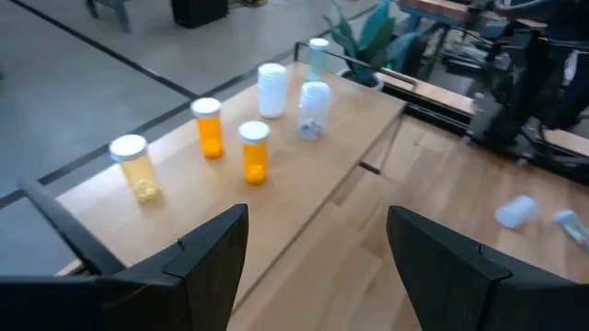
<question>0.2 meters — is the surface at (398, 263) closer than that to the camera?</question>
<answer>Yes.</answer>
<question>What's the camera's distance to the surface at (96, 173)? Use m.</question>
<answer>1.60</answer>
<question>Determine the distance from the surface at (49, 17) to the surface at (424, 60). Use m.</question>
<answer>3.76</answer>
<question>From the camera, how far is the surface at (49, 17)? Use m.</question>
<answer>3.09</answer>
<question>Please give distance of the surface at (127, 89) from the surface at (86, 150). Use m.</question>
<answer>0.69</answer>
